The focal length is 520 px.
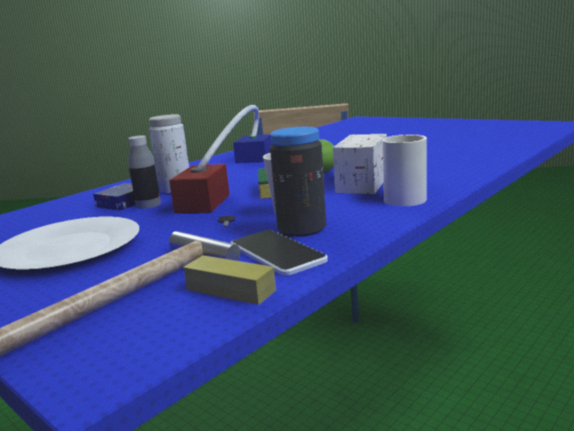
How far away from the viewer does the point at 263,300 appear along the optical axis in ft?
1.833

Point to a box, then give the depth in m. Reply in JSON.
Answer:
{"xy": [116, 197], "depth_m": 0.934}

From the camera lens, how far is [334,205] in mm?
864

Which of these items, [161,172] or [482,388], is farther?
[482,388]

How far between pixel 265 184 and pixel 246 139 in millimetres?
355

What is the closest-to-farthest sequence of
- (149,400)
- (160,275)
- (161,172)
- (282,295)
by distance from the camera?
(149,400), (282,295), (160,275), (161,172)

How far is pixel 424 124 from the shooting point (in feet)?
5.052

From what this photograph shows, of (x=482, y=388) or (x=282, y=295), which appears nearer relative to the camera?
(x=282, y=295)

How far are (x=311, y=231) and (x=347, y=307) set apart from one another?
164.2 centimetres

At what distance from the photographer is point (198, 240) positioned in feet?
2.239

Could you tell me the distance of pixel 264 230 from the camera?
775mm

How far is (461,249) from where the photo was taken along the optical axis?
9.264ft

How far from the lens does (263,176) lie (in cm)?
95.7

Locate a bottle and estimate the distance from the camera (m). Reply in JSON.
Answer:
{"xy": [143, 173], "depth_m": 0.919}

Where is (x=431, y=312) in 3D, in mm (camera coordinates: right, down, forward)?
(607, 405, 2219)

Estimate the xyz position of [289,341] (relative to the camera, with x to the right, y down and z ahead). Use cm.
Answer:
(0.8, 50.1, 208.0)

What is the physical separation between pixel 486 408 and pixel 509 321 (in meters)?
0.560

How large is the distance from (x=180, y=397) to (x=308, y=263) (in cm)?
23.3

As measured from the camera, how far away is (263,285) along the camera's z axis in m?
0.556

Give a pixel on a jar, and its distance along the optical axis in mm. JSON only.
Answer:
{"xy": [168, 149], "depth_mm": 982}
